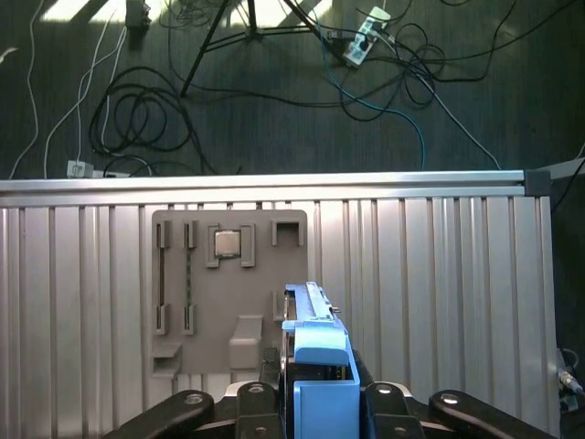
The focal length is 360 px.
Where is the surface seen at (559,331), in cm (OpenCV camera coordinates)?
(100.1, 40.2, 133.8)

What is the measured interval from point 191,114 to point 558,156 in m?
1.425

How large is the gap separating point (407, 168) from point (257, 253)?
104.1cm

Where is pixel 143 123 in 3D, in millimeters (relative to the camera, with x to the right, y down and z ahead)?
(-554, -377, 1340)

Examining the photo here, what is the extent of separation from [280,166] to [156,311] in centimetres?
95.5

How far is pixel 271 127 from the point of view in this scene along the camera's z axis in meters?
1.356

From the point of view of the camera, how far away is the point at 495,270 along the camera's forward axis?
512mm

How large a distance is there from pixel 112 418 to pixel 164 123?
109.6 centimetres

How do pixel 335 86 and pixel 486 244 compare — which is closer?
pixel 486 244

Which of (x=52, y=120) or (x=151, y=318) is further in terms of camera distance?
(x=52, y=120)

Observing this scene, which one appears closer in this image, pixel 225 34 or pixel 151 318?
pixel 151 318

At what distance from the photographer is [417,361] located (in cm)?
50.3

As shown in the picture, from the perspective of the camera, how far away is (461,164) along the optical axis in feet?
4.530

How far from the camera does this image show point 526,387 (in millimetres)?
508

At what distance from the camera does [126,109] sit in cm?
134.1

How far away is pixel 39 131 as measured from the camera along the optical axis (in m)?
1.334

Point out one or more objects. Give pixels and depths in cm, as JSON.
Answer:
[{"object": "grey fixture plate", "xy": [228, 275], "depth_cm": 48.4}, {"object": "disk", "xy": [314, 353], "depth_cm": 12.2}, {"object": "ribbed metal table", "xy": [439, 293], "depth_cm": 50.8}]

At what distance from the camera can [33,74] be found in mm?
1341
